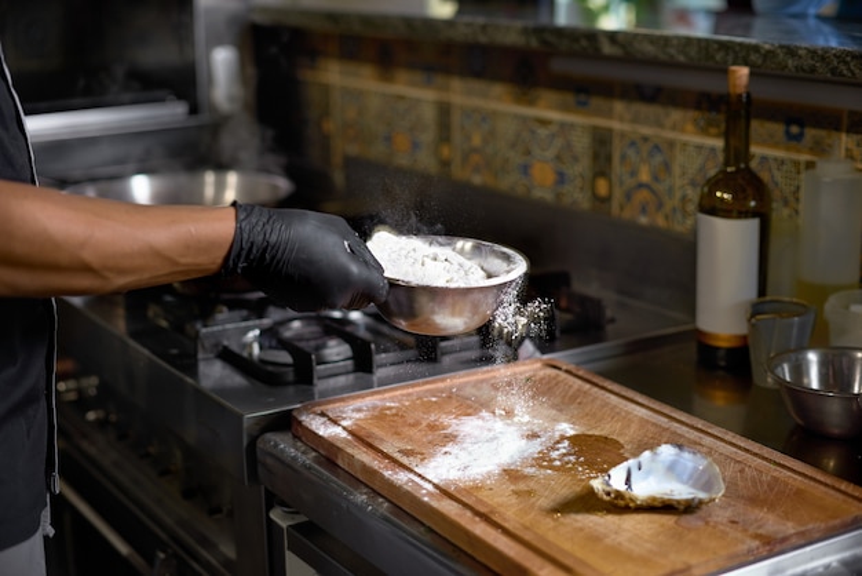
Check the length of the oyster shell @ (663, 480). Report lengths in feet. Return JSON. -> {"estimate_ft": 0.3}
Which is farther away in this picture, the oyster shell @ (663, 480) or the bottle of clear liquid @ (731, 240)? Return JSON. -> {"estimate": "bottle of clear liquid"}
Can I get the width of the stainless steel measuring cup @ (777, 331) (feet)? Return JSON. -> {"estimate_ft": 0.2}
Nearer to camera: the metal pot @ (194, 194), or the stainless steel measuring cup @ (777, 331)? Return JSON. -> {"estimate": "stainless steel measuring cup"}
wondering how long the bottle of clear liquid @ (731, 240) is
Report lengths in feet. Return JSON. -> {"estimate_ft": 0.9}
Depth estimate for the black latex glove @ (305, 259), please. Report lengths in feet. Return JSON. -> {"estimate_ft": 5.0}
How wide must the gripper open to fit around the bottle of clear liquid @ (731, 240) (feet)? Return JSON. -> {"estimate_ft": 0.2}
